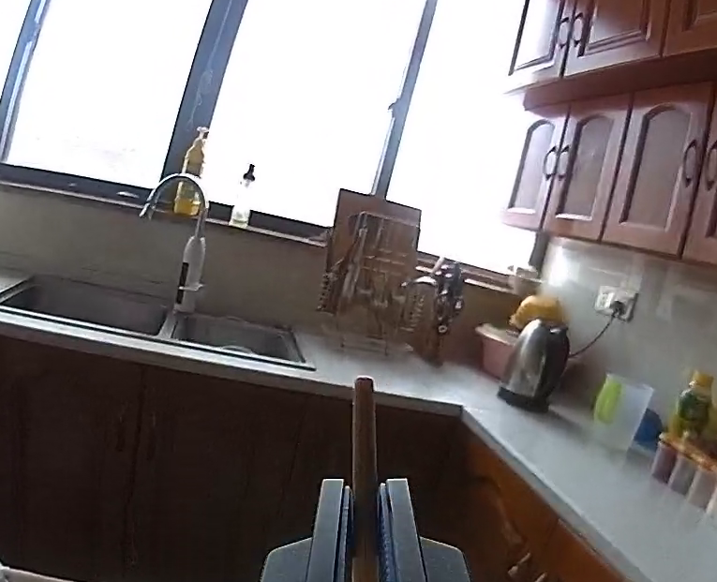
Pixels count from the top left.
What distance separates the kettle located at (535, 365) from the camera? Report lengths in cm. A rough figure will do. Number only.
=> 123
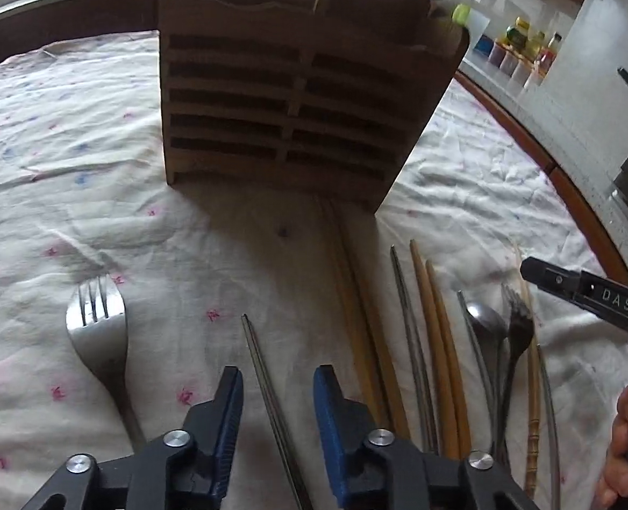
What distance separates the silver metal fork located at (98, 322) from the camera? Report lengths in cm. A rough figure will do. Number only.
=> 13
